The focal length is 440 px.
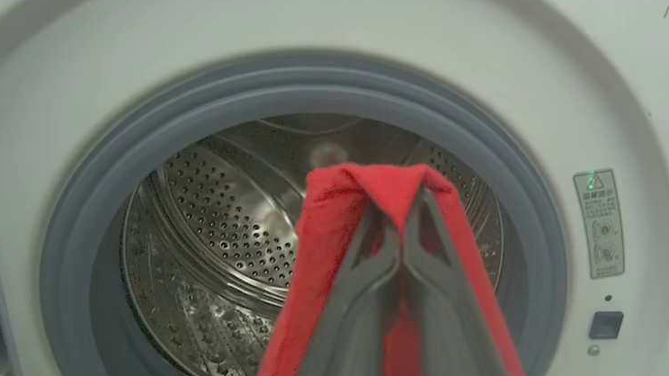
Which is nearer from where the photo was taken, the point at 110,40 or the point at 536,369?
the point at 110,40

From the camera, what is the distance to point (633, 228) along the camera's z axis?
0.275 metres

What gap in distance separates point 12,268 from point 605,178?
1.212 ft

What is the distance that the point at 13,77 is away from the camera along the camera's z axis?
0.254 m

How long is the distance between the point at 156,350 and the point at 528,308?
0.309 m

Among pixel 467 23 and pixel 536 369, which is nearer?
pixel 467 23

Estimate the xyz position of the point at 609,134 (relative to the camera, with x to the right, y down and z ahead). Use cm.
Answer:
(16.9, -3.3, 25.1)

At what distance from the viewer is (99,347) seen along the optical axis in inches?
12.53

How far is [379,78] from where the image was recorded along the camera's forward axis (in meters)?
0.245

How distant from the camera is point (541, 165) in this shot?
263 mm

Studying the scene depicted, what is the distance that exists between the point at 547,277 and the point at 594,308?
0.170 ft

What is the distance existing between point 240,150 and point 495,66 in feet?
1.495

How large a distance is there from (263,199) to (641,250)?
0.504m

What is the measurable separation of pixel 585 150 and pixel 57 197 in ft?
1.037

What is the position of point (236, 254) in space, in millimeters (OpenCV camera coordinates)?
(-147, 100, 713)

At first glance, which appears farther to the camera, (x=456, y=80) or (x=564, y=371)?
(x=564, y=371)

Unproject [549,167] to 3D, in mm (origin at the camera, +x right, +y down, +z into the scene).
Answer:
(135, -12, 263)

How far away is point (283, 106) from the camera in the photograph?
254 millimetres

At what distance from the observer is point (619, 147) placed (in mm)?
253

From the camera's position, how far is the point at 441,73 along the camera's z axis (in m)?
0.244

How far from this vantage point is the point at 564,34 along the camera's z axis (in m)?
0.224
